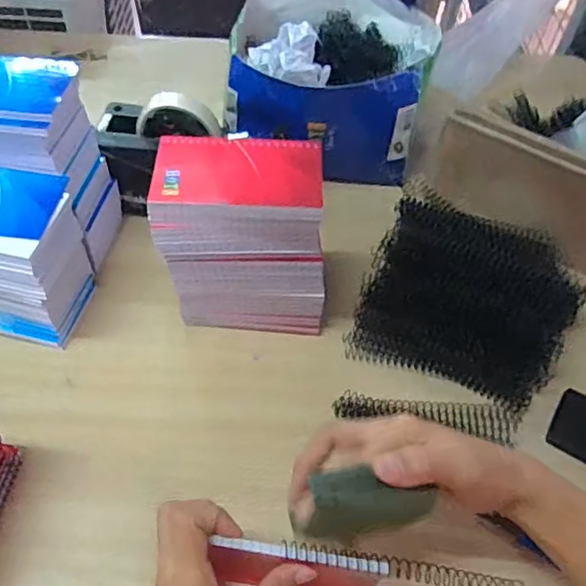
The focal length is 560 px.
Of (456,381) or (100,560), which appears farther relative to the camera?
(456,381)

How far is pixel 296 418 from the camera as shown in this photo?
1.677ft

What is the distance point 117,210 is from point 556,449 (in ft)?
1.640

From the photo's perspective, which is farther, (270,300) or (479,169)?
(479,169)

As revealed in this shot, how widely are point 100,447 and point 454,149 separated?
483 mm

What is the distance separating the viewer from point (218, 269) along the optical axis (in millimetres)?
504

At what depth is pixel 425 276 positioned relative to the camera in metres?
0.572

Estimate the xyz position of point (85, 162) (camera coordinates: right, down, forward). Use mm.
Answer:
(-211, -128, 562)

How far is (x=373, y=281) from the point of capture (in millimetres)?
584

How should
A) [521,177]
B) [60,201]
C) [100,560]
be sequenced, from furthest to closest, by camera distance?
1. [521,177]
2. [60,201]
3. [100,560]

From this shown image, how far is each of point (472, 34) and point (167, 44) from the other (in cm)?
47.5

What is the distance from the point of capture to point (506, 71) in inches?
37.23

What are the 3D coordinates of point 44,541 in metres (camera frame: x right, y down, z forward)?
(-0.195, 0.195, 0.407)

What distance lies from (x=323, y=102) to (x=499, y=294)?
0.272 meters

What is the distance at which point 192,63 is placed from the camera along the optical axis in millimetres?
928

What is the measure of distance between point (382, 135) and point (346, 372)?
11.29 inches

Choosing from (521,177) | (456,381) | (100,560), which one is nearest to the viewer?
(100,560)

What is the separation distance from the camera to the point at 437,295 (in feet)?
1.860

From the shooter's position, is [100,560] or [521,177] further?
[521,177]

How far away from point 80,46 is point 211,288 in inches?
22.73

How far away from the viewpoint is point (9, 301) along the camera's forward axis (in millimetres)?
495

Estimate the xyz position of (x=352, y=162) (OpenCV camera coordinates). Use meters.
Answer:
(0.064, -0.149, 0.694)

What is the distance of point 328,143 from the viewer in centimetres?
66.4
